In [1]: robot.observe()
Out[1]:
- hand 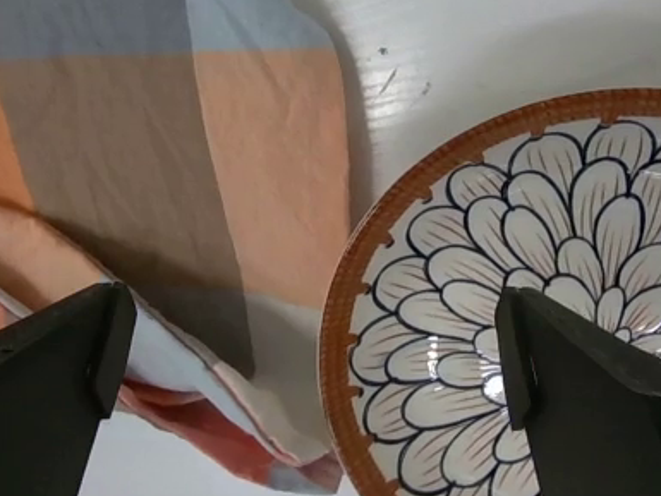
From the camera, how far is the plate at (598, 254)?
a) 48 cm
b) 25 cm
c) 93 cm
b
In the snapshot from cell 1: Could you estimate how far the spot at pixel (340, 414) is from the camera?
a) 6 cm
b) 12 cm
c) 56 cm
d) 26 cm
d
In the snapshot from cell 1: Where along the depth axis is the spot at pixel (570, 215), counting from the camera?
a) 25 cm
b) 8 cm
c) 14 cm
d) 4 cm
a
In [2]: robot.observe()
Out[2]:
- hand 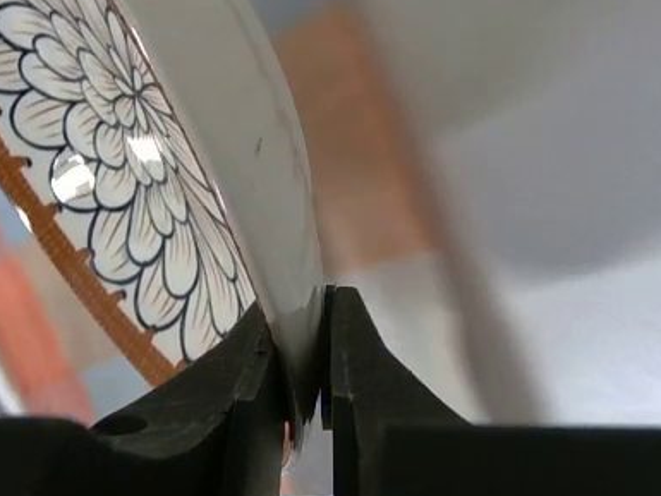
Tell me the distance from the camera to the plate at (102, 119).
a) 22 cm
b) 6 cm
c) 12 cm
a
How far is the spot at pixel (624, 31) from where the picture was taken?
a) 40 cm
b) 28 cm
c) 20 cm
c
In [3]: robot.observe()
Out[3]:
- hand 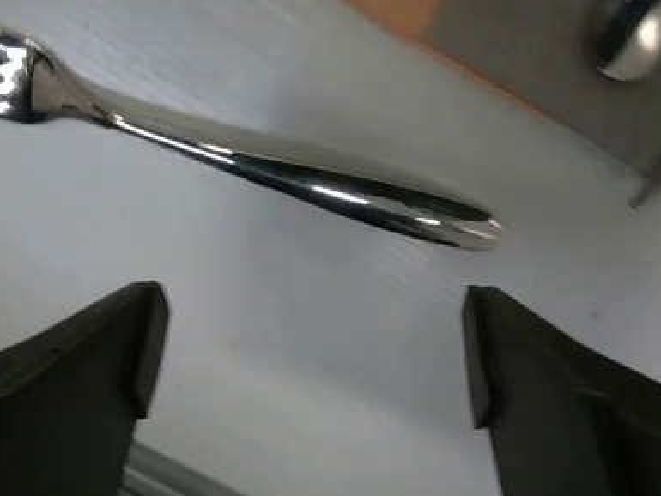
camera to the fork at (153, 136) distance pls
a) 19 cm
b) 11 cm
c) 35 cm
a
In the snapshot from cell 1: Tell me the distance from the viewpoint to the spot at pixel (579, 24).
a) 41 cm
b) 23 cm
b
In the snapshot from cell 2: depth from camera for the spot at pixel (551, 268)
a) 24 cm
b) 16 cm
a
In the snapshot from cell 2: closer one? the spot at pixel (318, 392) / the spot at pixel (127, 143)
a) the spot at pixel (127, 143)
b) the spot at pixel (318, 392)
b
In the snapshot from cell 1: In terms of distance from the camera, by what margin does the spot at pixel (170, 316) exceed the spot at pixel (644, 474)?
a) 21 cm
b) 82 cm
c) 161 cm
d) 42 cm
a
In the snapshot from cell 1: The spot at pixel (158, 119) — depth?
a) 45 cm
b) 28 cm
b
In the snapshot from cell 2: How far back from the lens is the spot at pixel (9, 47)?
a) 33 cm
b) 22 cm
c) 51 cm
b
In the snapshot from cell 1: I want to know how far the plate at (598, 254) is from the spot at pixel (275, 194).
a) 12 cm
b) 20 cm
a
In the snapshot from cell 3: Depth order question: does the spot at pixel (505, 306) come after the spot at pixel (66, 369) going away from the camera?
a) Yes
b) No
a
